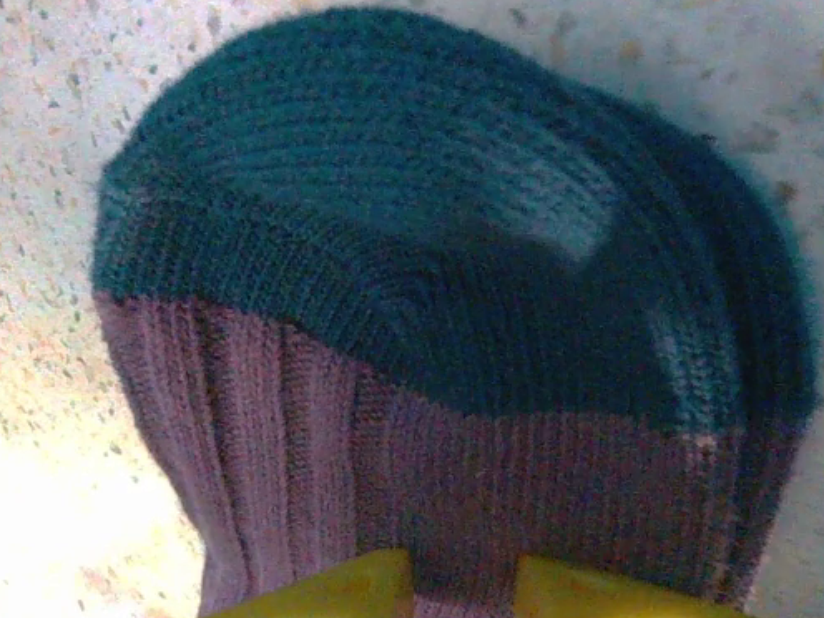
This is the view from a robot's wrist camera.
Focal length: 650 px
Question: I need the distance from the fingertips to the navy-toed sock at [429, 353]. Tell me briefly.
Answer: approx 3.5 centimetres

